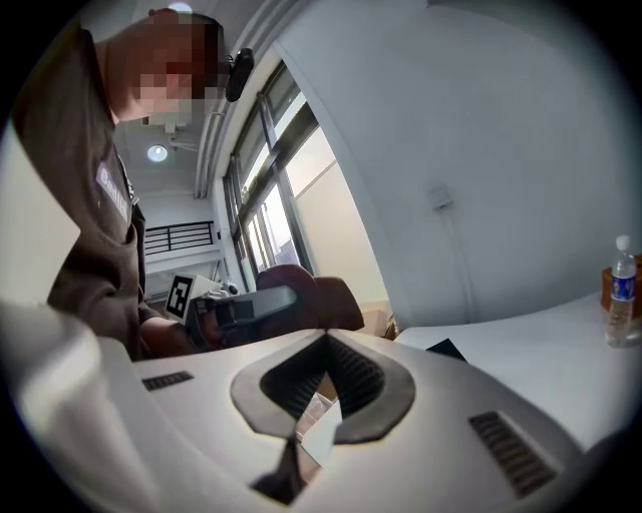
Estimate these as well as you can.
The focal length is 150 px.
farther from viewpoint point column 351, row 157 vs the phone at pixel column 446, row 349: point column 351, row 157
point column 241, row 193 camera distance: 2.70 m
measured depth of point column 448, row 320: 0.52 m
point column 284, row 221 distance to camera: 1.78 m
